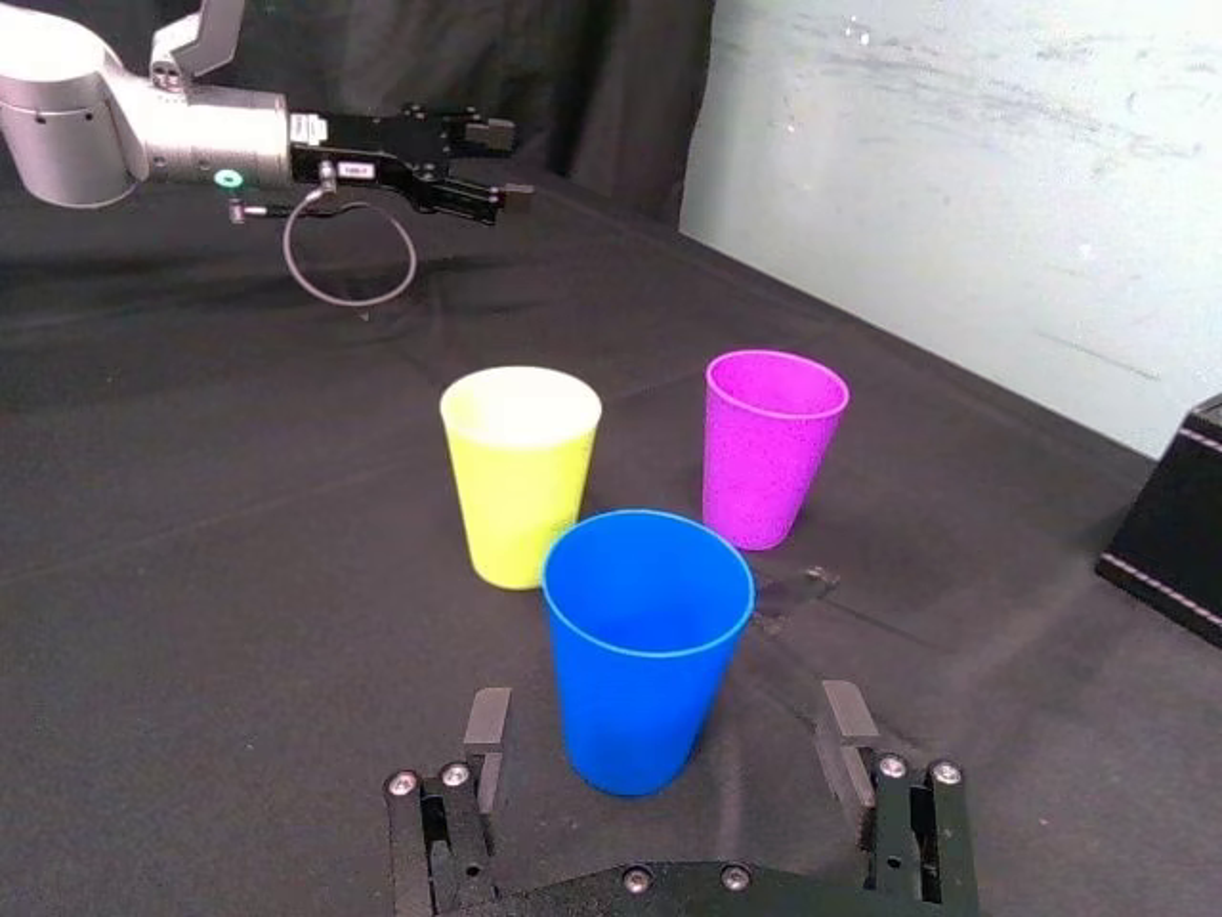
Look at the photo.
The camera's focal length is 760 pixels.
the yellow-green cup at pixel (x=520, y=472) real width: 5.4 cm
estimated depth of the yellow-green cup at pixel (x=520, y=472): 28.2 cm
